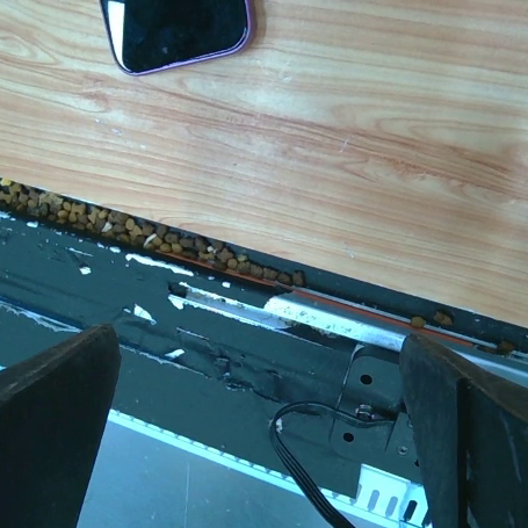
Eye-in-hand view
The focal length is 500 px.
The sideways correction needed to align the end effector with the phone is 44 mm left.
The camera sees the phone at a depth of 222 mm.
